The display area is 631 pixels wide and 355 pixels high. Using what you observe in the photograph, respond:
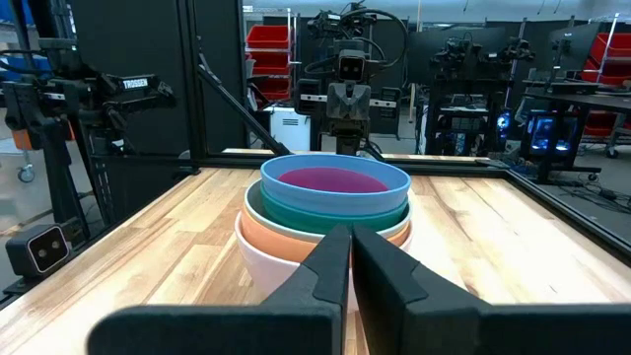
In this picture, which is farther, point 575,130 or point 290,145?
point 575,130

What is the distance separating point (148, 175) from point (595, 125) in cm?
496.7

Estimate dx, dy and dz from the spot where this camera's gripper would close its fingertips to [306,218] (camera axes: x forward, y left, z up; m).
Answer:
(0.157, 0.020, -0.014)

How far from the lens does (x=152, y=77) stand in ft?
2.768

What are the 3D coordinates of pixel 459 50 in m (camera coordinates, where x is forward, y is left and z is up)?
(2.154, -0.966, 0.876)

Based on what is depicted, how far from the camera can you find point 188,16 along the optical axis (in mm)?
659

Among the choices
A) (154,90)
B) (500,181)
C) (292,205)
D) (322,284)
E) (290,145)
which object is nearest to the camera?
(322,284)

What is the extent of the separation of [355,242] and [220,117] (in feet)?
5.235

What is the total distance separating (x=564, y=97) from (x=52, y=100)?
3.292 meters

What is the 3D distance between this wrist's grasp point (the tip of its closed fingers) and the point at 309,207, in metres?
0.158

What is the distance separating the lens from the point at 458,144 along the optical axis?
265.5cm

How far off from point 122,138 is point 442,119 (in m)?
2.334

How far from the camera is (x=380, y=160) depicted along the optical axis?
73.5cm

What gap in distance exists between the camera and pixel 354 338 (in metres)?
0.299

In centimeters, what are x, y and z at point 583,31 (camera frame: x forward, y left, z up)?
(302.3, -253.6, 142.1)

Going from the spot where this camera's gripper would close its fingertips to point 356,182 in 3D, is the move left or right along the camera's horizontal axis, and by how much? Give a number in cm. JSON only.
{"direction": "right", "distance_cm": 3.5}

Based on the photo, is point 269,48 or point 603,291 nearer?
point 603,291

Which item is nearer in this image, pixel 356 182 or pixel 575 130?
pixel 356 182

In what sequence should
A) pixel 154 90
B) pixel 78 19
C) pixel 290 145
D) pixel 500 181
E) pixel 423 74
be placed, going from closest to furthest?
pixel 500 181
pixel 154 90
pixel 78 19
pixel 290 145
pixel 423 74

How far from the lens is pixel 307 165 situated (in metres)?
0.383

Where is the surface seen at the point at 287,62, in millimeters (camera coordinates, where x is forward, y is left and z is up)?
(3759, 355, 1381)

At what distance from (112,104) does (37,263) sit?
503 millimetres

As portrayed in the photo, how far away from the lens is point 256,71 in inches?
150.80

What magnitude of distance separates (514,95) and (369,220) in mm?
4080

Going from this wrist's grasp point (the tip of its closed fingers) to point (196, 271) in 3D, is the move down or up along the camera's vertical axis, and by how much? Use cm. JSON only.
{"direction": "down", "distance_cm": 9.5}

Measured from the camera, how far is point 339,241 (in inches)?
3.50

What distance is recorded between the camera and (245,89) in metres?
1.790
